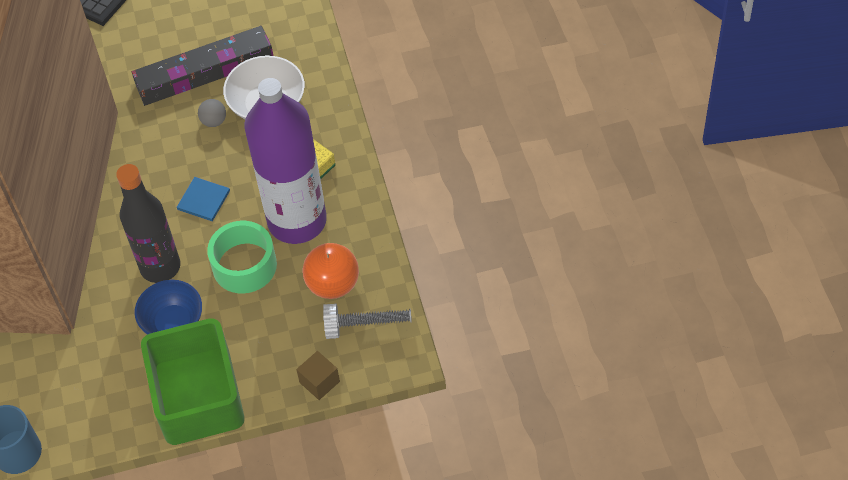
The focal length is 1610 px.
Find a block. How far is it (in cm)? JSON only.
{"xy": [318, 375], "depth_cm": 217.6}
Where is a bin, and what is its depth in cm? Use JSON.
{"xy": [192, 381], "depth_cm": 222.1}
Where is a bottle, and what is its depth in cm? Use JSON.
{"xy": [285, 165], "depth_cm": 217.6}
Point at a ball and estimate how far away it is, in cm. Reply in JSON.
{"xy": [211, 113], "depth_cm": 242.7}
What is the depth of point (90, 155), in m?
2.340
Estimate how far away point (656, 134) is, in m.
3.220
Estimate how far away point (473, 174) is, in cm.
318.8
